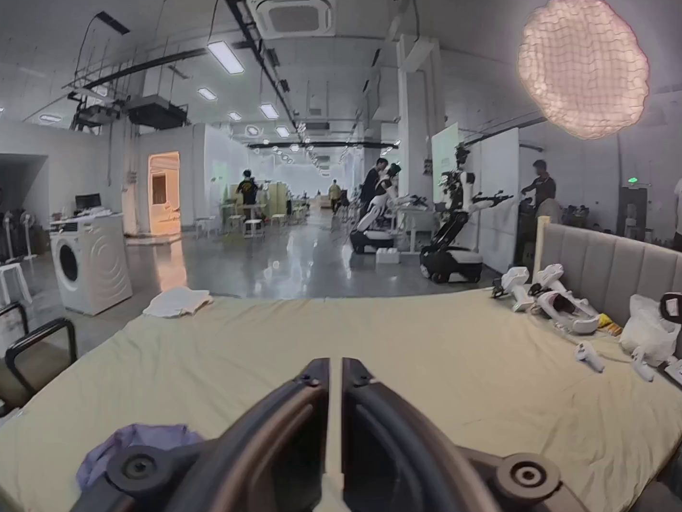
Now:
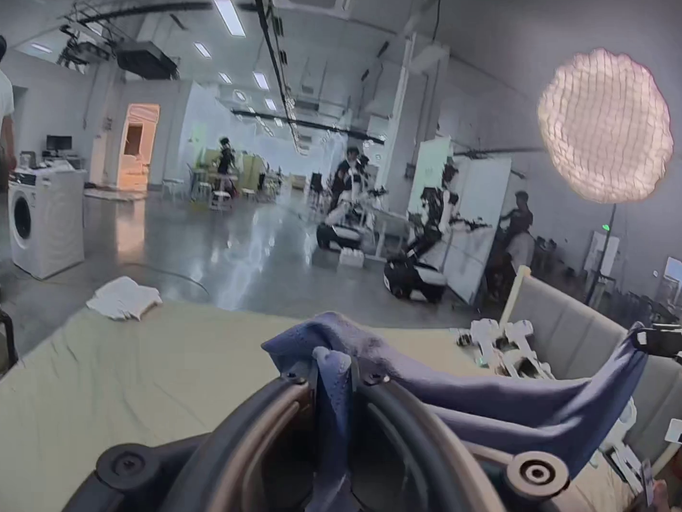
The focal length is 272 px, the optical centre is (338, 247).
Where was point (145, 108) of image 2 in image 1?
[165, 157]
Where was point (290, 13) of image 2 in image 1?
[280, 42]
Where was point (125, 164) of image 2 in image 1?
[156, 213]
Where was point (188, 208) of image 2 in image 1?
[223, 241]
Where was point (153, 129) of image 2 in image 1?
[176, 176]
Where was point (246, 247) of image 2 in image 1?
[286, 268]
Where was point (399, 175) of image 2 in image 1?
[419, 173]
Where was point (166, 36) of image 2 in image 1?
[170, 87]
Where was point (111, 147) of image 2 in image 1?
[139, 198]
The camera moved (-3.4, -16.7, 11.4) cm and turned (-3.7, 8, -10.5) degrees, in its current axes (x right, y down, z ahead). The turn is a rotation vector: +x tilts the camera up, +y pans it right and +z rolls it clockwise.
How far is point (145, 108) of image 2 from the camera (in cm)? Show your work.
Match in image 1: (165, 157)
Lens distortion: too large to triangulate
Depth ≈ 506.6 cm
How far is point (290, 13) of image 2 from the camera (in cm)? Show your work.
Match in image 1: (280, 42)
Lens distortion: too large to triangulate
Depth ≈ 480.5 cm
